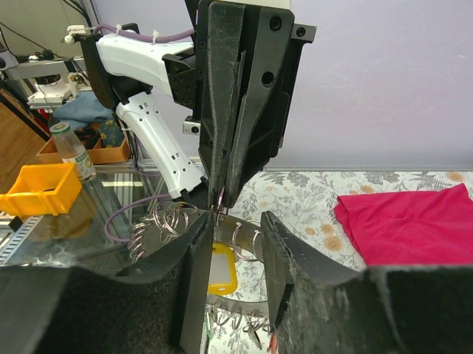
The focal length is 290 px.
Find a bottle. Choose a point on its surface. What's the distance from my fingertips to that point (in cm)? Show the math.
Where the fingertips would meet: pixel (237, 216), depth ~ 14.9 cm
Bottle: pixel (71, 150), depth ~ 74.9 cm
Ahead = object depth - fingertip depth = 74.9 - 14.9 = 60.0 cm
Right of the fingertips ~ -43.7 cm
Down from the fingertips ~ -9.6 cm
Total distance = sqrt(ahead**2 + right**2 + down**2) = sqrt(60.0**2 + (-43.7)**2 + (-9.6)**2) = 74.8 cm
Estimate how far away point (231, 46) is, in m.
0.173
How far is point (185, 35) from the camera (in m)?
0.357
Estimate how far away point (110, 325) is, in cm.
4.6
